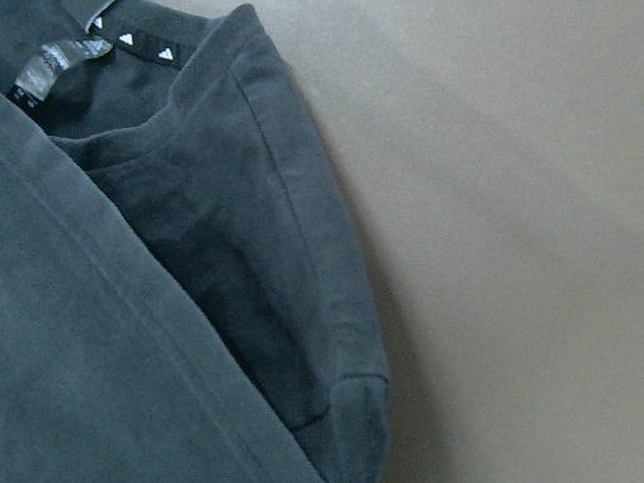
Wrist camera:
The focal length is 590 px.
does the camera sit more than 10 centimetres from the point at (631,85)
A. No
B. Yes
B. Yes

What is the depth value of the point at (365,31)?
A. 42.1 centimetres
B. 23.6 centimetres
B. 23.6 centimetres

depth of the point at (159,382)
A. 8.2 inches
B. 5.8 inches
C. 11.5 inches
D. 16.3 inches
A. 8.2 inches

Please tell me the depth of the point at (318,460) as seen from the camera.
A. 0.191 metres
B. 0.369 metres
A. 0.191 metres

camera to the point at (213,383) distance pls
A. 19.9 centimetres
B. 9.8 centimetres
A. 19.9 centimetres

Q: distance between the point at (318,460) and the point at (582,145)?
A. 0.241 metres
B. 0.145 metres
B. 0.145 metres

